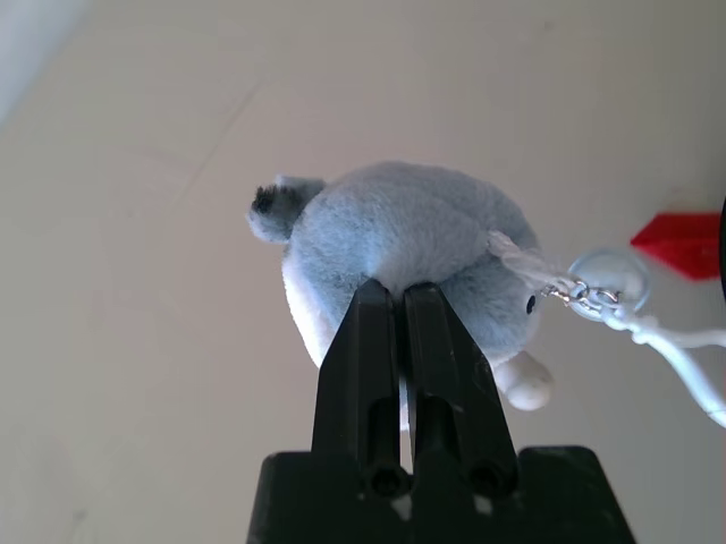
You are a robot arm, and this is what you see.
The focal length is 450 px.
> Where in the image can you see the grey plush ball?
(x=397, y=215)
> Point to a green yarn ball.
There isn't a green yarn ball in this view.
